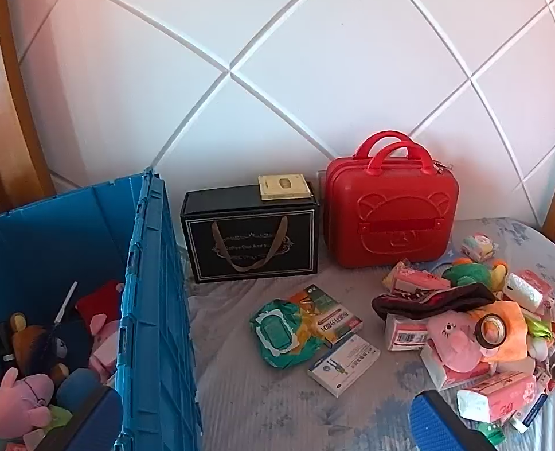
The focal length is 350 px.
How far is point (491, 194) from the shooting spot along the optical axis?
972 millimetres

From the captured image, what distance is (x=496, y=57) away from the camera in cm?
73.6

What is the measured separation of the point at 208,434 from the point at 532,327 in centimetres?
61.9

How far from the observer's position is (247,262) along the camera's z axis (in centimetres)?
75.4

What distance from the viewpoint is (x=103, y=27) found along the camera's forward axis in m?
0.58

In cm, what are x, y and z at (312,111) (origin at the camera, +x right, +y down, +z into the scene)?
(8.0, -26.0, 77.0)

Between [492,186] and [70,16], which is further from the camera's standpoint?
[492,186]

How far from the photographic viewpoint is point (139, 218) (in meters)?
0.44

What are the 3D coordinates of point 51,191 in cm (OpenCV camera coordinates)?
(-49.7, -9.7, 67.1)

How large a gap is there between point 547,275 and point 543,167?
1.353 feet

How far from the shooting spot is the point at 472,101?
0.80 m

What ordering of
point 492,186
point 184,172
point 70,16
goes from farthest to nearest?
point 492,186, point 184,172, point 70,16

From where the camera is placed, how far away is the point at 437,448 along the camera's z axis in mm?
80

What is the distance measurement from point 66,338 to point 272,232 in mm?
483

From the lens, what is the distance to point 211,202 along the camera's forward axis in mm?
729

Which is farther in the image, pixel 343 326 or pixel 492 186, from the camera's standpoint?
pixel 492 186

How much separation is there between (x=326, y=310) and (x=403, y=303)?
184 mm
